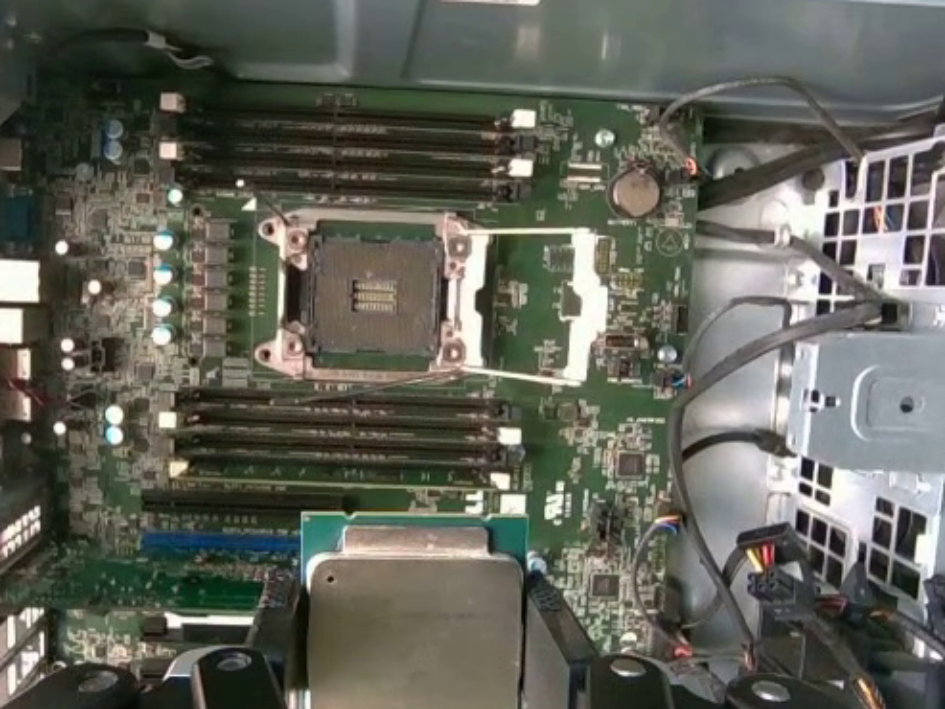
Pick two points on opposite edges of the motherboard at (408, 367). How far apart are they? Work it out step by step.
True size ≈ 28.6 cm
Endpoints: (43, 369), (678, 366)
Size in the image = sqrt((678 - 43)^2 + (369 - 366)^2) = 635 px
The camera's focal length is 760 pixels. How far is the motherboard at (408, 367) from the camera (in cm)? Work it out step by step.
Distance from the camera = focal length * true size / size in the image = 760 * 28.6 / 635 = 34.2 cm
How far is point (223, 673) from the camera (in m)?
0.10
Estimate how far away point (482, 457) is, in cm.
34.1
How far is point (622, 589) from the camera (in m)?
0.36
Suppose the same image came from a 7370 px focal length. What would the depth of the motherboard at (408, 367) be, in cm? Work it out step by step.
Distance from the camera = focal length * true size / size in the image = 7370 * 28.6 / 635 = 331.9 cm
